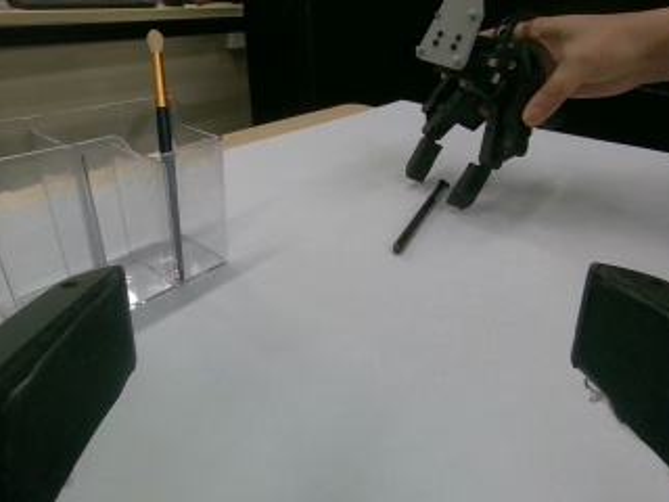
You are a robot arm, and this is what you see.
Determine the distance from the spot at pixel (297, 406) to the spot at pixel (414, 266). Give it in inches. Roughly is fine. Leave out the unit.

6

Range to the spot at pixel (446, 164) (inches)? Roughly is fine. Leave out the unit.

20

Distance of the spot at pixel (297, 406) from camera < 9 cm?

No

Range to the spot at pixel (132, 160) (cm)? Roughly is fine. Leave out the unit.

22

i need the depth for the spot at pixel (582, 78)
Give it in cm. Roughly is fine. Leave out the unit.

34

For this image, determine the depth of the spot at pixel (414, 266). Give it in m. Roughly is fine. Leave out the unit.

0.32

